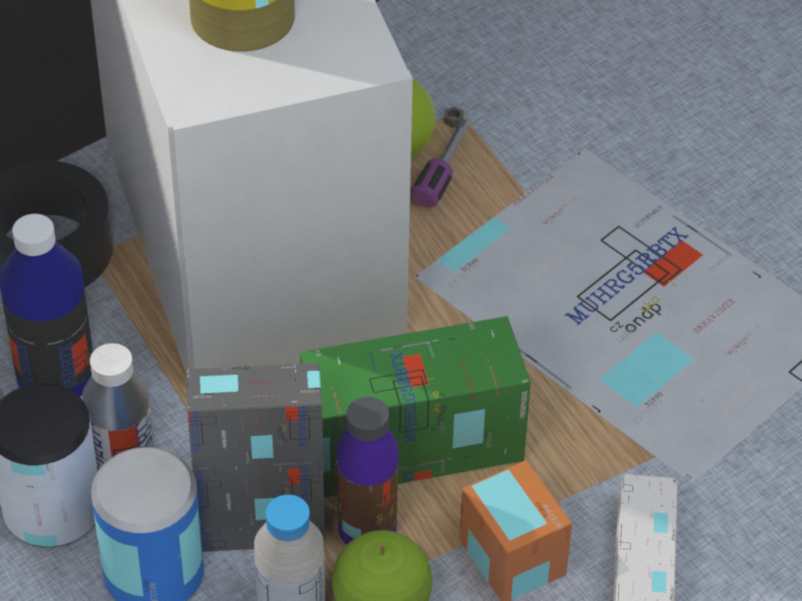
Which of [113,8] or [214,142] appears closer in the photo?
[214,142]

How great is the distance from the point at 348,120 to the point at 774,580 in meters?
0.464

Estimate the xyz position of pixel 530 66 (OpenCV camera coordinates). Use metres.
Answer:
(0.115, -0.208, 2.095)

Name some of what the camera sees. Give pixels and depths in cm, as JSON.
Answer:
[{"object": "nut", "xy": [453, 113], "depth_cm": 204.9}]

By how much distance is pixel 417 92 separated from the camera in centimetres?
197.5

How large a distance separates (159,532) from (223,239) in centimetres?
23.0

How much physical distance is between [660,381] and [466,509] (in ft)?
0.757

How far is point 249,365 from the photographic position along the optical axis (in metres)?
1.846

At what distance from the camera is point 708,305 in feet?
6.276

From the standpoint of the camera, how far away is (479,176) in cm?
200.5

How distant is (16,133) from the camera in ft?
7.307

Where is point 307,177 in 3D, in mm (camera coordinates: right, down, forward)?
(-68, -90, 1708)

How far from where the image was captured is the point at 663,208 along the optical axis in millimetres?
1983

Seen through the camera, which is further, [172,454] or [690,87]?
[690,87]

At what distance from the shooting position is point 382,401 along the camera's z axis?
1.666 m

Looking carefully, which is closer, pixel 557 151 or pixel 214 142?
pixel 214 142

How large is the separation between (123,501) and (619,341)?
1.492 feet

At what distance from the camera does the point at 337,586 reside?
5.504 ft
